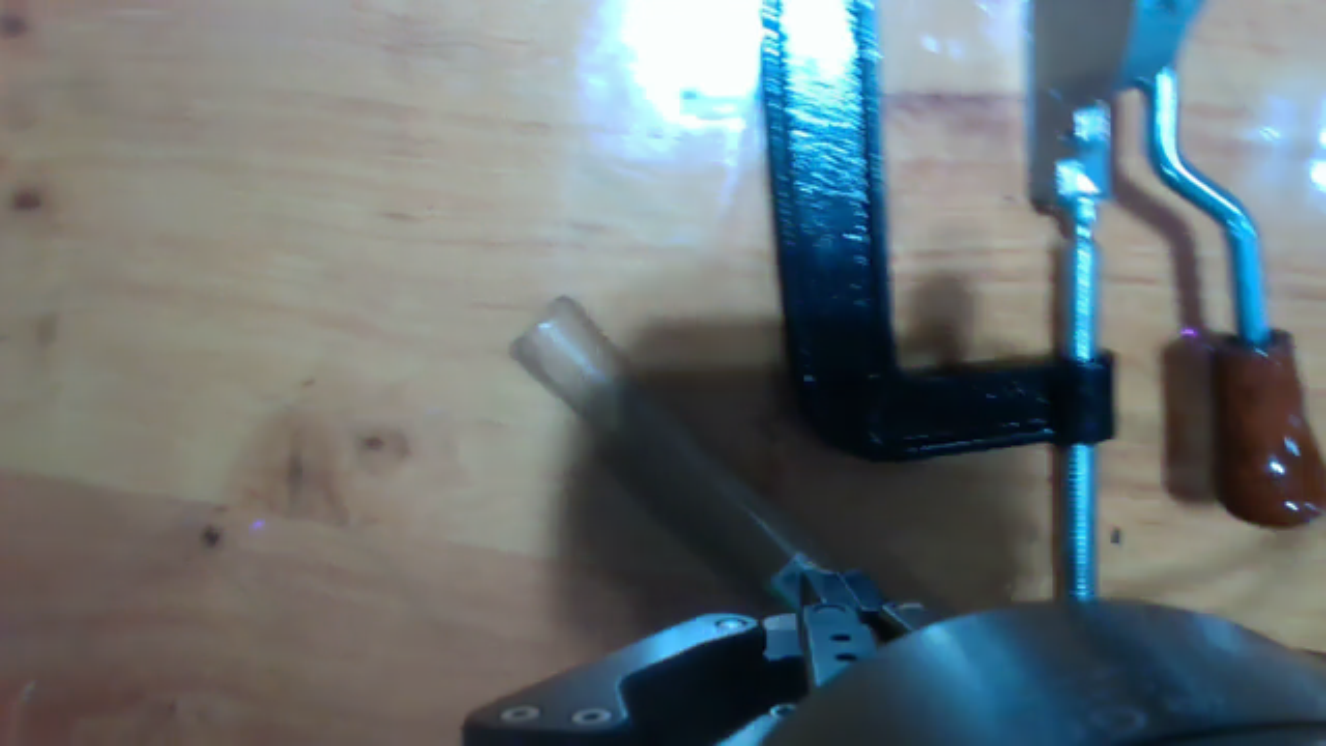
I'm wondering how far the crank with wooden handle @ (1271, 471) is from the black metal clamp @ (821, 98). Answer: I'd say 22.9cm.
